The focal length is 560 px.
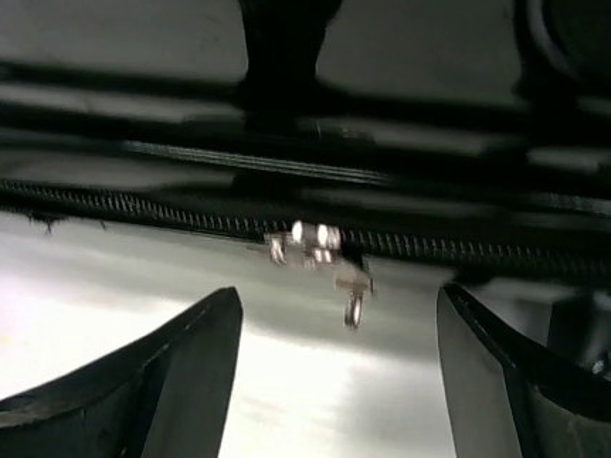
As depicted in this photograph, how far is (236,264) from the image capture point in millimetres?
250

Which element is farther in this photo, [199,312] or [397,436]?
[397,436]

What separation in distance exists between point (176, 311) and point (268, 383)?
54 millimetres

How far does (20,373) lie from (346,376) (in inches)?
5.83

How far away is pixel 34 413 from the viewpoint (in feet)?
0.24

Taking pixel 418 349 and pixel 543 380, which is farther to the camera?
pixel 418 349

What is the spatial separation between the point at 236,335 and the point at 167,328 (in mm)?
32

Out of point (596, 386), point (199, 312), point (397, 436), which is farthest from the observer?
point (397, 436)

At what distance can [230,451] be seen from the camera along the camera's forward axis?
224 millimetres

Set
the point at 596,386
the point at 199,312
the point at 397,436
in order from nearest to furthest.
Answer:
the point at 596,386
the point at 199,312
the point at 397,436

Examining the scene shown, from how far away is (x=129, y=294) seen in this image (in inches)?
10.14

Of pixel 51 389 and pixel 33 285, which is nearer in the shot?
pixel 51 389

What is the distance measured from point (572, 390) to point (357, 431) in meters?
0.15

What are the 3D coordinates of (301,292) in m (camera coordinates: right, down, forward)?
(-0.001, 0.027, 0.238)

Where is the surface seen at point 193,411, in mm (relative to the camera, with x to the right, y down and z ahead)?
(-21, 35, 109)

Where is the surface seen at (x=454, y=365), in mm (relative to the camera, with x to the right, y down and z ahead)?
(33, 30, 120)

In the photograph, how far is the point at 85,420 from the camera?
7.0cm

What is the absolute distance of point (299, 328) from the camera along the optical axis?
234 millimetres

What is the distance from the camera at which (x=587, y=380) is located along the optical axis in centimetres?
8.0

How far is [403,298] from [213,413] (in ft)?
0.39

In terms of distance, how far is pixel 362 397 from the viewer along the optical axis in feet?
0.72

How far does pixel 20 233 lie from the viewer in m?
0.28
